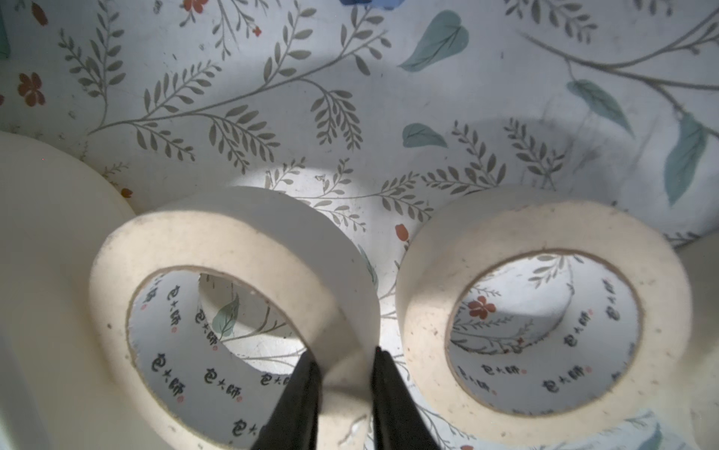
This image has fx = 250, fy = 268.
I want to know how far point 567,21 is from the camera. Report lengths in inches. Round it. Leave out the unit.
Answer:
4
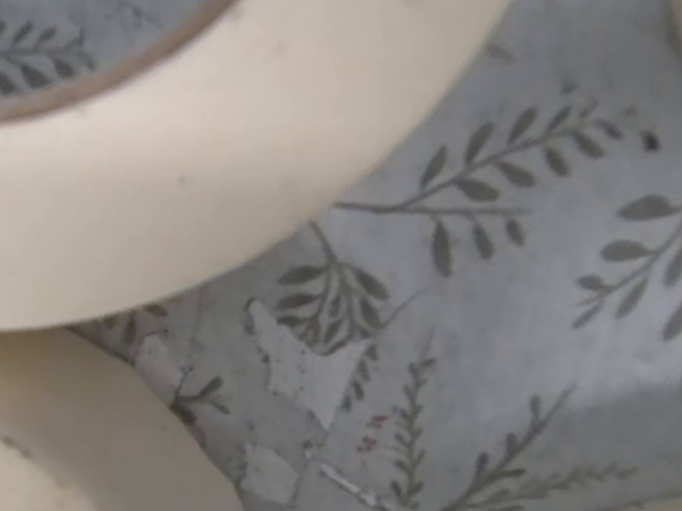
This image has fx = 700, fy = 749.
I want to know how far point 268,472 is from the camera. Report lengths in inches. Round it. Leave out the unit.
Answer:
4
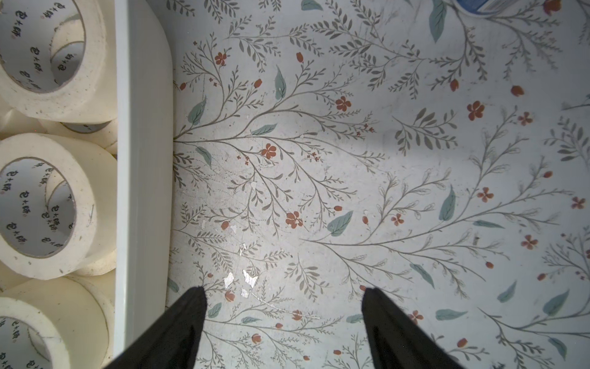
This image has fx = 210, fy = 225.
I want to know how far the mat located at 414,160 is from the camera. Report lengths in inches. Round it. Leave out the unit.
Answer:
8
